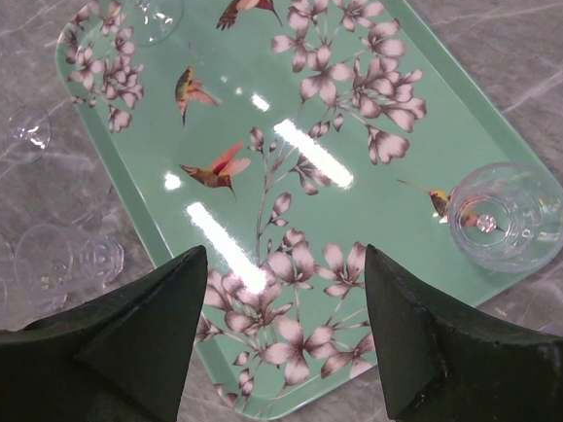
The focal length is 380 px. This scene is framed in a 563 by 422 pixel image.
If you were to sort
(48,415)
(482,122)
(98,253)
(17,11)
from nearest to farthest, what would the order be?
1. (48,415)
2. (482,122)
3. (98,253)
4. (17,11)

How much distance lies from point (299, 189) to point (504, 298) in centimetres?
18.0

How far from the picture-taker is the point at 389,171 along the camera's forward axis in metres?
0.306

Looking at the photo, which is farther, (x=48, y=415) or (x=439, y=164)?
(x=439, y=164)

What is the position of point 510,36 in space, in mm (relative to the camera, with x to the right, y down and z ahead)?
(180, -137, 290)

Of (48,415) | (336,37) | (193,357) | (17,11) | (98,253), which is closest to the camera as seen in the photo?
(48,415)

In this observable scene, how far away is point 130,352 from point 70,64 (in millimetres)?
439

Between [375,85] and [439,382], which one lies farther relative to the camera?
[375,85]

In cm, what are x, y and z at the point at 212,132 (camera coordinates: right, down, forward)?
(-6.5, -7.3, 36.2)

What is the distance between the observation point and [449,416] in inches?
2.66

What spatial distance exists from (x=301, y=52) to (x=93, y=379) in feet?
1.063

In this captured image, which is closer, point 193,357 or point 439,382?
point 439,382

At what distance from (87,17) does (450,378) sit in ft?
1.592

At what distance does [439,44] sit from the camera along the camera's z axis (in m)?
0.292

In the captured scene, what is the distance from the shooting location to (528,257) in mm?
263

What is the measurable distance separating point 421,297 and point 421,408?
0.025 m

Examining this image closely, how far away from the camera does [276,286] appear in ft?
1.078

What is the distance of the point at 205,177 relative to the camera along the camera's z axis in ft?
1.181

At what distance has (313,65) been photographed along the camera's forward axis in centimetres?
33.5

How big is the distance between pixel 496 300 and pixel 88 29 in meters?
0.479

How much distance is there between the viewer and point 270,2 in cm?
35.5

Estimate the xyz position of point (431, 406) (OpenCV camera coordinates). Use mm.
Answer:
(29, 39, 74)

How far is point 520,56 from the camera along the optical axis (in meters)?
0.286
